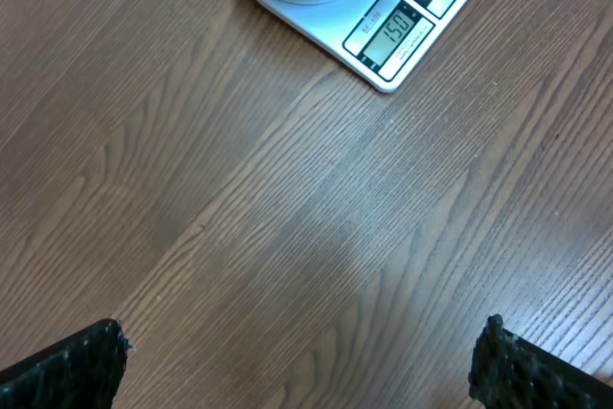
Query: Distance the end effector must still advance to come level with the scale at (380,33), in inches? Roughly is fine.
Result: 12 in
Query: To aim at the scale at (380,33), where should the TCP go, across and up or down, in inches? Roughly is fine.
Result: Right 3 in, then up 3 in
